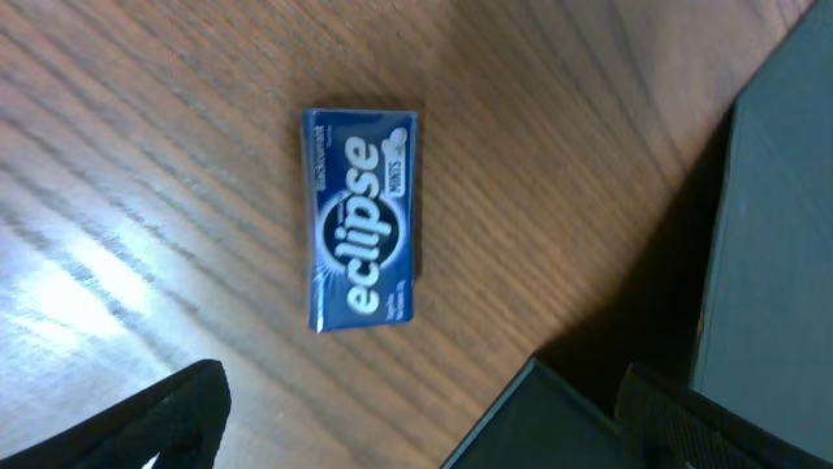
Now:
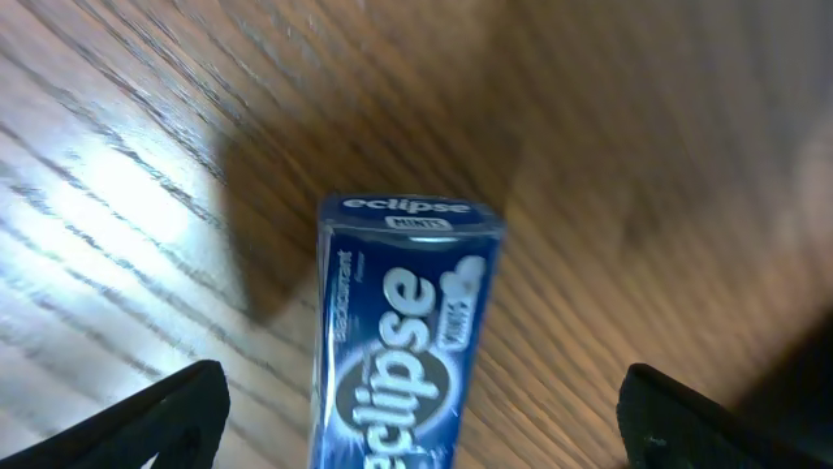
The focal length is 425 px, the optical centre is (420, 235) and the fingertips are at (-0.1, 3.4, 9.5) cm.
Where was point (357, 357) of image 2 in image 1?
[334, 202]
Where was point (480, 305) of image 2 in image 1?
[408, 162]
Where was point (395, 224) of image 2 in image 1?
[349, 111]
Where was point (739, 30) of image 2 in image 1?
out of view
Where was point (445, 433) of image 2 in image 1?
[402, 268]
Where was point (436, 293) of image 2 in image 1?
[379, 154]
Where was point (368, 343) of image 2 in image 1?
[340, 192]
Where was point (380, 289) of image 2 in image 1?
[344, 152]
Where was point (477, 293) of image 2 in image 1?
[404, 154]
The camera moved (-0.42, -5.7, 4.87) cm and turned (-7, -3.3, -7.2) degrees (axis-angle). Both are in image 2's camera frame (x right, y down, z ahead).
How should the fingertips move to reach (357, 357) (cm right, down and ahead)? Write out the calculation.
Same point in image 1: (334, 202)
Lens distortion: small
With the camera's turn undone = (334, 202) rotated by (7, 3.3, 7.2) degrees = (366, 141)
Disparity in y = 141 - 357 = -216 px
Pixels from centre = 141 - 235 = -94 px
Depth = (focal length · move down - pixels from centre · move ahead) / disparity = (425 · (-5.7) - (-94) · 4.87) / (-216) = (-2422.5 - (-457.78)) / (-216) = -1964.72 / (-216) = 9.1 cm
Right of the camera = (x - centre x) · depth / focal length = (357 - 420) · 9.1 / 425 = -1.3 cm
Down from the camera = (y - centre y) · depth / focal length = (357 - 235) · 9.1 / 425 = 2.6 cm
From the fingertips = (right, down, depth) - fingertips = (-1.3, 2.6, 9.1) - (-0.1, 3.4, 9.5) = (-1.2, -0.8, -0.4) cm
Is that point where the fingertips would close? yes
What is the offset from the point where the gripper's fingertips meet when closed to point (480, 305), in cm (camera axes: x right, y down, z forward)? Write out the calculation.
Same point in image 1: (408, 162)
Lens distortion: small
With the camera's turn undone = (408, 162) rotated by (7, 3.3, 7.2) degrees = (445, 108)
Disparity in y = 108 - 305 = -197 px
Pixels from centre = 108 - 235 = -127 px
Depth = (focal length · move down - pixels from centre · move ahead) / disparity = (425 · (-5.7) - (-127) · 4.87) / (-197) = (-2422.5 - (-618.49)) / (-197) = -1804.01 / (-197) = 9.2 cm
Right of the camera = (x - centre x) · depth / focal length = (480 - 420) · 9.2 / 425 = 1.3 cm
Down from the camera = (y - centre y) · depth / focal length = (305 - 235) · 9.2 / 425 = 1.5 cm
From the fingertips = (right, down, depth) - fingertips = (1.3, 1.5, 9.2) - (-0.1, 3.4, 9.5) = (1.4, -1.9, -0.3) cm
Is that point where the fingertips would close? no
